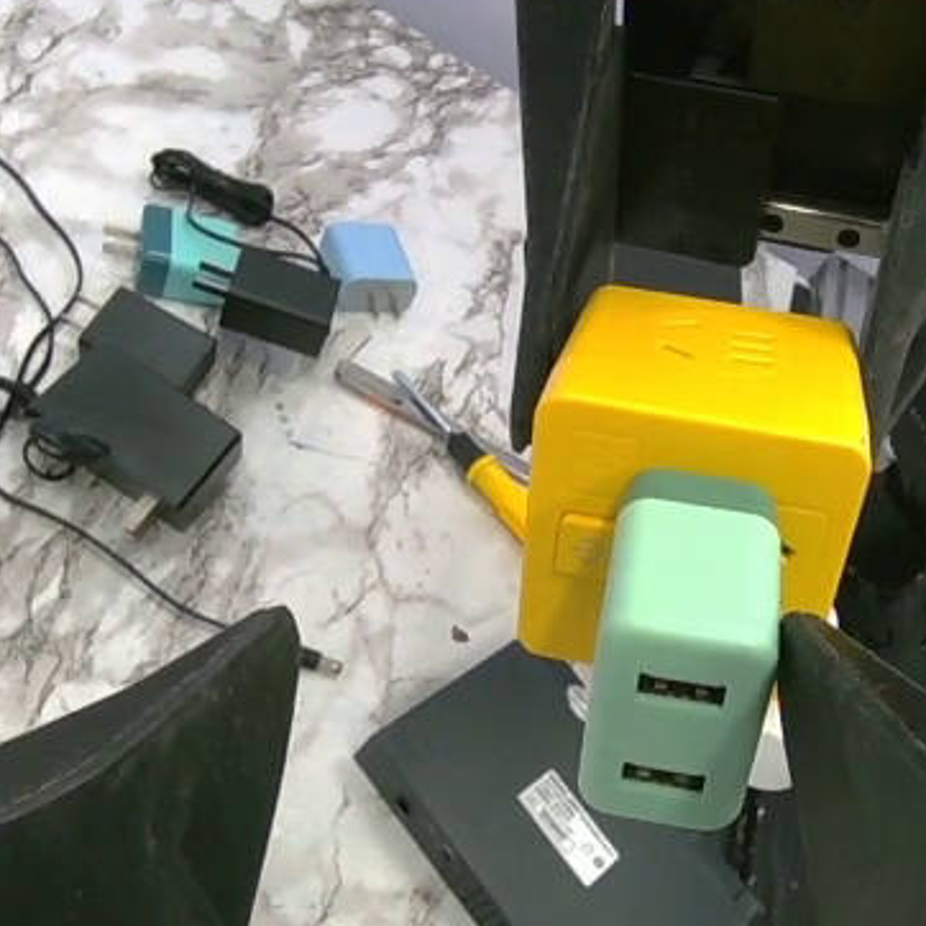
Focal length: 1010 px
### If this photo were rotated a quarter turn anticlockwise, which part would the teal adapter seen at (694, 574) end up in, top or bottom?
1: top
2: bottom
1

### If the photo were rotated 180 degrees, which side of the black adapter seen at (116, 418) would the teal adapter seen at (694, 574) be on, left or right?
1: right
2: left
2

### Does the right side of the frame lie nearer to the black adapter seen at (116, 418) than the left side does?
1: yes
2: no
2

